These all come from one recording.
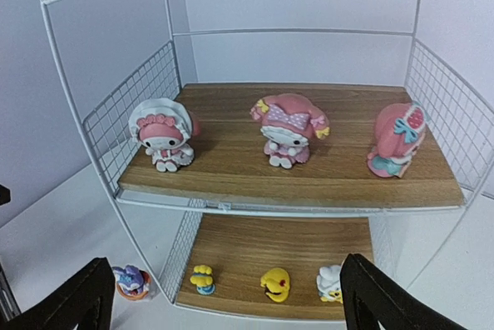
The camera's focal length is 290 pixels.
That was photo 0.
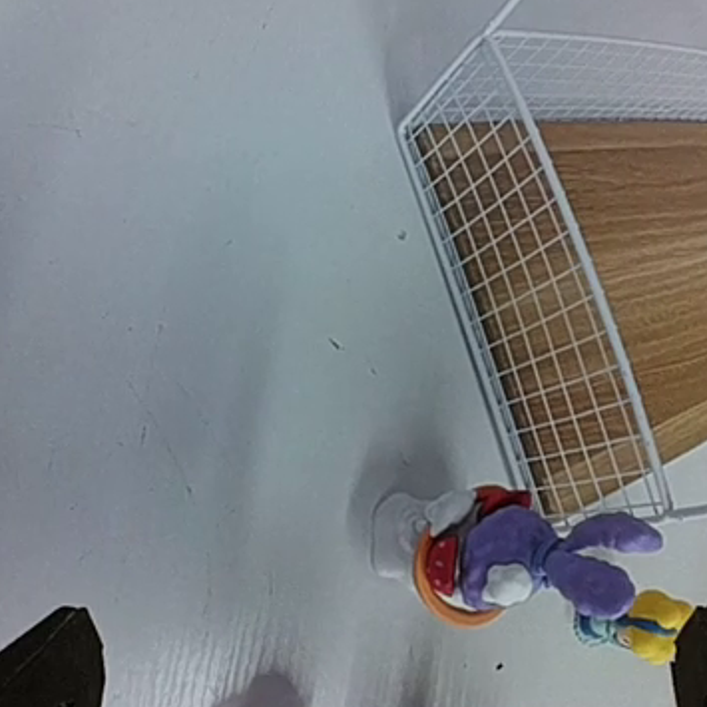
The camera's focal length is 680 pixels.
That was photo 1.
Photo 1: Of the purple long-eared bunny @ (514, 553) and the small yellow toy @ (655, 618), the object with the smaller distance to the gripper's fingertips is the purple long-eared bunny.
